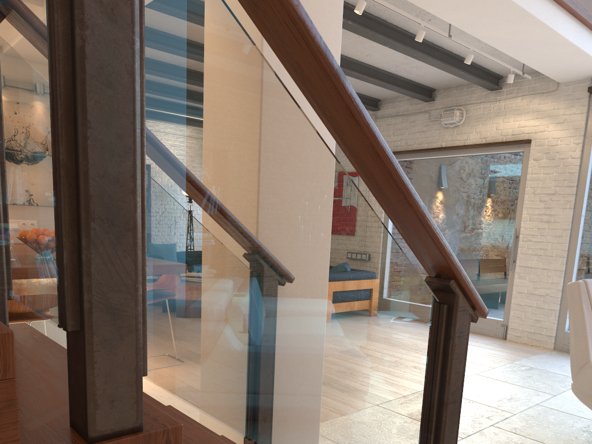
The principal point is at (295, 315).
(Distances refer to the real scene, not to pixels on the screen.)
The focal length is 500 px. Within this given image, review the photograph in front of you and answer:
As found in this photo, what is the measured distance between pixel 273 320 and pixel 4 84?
586mm

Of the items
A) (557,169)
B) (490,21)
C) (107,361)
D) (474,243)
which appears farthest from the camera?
(474,243)

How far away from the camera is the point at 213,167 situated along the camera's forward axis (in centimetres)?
87

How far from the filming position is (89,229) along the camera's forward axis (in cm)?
72

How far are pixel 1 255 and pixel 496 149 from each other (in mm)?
6269

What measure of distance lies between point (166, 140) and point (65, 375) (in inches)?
22.8

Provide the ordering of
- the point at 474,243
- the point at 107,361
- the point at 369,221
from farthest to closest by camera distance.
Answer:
the point at 474,243
the point at 369,221
the point at 107,361

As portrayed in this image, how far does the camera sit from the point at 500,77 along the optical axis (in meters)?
5.78

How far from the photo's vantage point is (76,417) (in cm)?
80

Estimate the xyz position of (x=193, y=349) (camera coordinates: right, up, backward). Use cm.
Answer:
(-18, -6, -91)

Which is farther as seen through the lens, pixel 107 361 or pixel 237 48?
pixel 237 48

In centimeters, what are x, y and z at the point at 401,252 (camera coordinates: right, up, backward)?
(26, 16, -127)

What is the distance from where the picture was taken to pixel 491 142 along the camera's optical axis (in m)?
5.98

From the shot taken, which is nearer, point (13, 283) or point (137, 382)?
point (13, 283)

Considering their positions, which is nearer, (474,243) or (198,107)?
(198,107)

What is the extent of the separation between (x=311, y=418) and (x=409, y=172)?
644 centimetres

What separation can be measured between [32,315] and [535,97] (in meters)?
5.48

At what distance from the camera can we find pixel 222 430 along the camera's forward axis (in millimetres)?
2468

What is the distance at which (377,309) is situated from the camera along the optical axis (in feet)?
4.07

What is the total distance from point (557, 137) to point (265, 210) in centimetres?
558

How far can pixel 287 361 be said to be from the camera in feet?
3.50

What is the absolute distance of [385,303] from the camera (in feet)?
4.13

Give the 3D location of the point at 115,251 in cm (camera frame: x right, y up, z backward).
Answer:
(-27, 10, -75)
